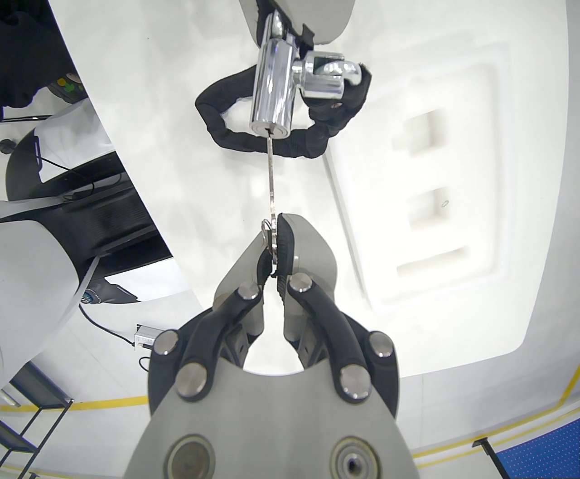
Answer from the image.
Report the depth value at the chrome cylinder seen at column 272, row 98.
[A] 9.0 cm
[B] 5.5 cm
A

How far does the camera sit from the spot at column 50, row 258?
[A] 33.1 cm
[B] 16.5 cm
A

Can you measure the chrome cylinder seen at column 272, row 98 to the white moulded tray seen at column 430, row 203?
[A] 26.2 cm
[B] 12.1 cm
A

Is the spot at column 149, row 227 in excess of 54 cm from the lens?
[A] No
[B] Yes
B

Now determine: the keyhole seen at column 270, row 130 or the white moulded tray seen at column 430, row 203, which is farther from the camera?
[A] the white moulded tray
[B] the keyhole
A

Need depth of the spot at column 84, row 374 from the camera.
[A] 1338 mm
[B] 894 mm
A

